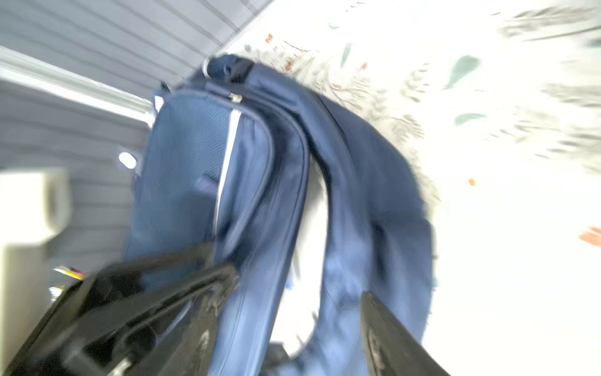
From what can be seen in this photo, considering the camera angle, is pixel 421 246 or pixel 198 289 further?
pixel 421 246

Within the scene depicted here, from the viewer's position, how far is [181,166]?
0.23 meters

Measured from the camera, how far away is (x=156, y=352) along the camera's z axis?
0.204ft

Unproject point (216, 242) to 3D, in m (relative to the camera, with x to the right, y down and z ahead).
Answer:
(-0.065, 0.048, 0.185)

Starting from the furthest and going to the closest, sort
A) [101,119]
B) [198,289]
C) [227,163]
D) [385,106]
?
[101,119] → [385,106] → [227,163] → [198,289]

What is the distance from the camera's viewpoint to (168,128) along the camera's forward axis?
9.13 inches

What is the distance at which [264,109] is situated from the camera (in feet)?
0.60

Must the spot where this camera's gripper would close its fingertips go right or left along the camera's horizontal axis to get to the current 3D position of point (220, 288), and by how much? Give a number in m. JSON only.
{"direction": "left", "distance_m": 0.046}

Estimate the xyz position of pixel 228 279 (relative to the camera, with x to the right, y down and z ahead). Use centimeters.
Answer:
(-4.3, 6.3, 14.8)

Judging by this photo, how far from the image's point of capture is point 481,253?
159 millimetres

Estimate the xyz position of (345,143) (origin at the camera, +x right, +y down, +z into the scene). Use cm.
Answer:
(4.4, -2.9, 16.8)

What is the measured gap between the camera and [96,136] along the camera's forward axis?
592 millimetres

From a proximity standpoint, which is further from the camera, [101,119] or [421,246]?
[101,119]

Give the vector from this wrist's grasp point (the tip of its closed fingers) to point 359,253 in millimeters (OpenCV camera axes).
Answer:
(47, -6, 46)

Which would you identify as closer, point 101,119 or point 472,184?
point 472,184

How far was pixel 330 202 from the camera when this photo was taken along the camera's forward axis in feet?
0.51

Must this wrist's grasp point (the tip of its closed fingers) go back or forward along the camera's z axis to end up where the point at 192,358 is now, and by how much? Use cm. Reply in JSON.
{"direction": "back", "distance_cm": 2.2}

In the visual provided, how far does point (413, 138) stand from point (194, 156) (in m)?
0.22

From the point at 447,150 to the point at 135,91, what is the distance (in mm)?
766

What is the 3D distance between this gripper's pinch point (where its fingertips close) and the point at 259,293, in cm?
7.2

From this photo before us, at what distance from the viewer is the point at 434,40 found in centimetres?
19.5

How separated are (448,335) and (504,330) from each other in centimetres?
3.5

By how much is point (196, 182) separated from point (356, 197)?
0.550ft

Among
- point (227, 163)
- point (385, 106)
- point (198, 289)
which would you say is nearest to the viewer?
point (198, 289)

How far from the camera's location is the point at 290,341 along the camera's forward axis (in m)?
0.17

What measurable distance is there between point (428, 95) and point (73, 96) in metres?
0.80

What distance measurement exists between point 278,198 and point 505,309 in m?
0.18
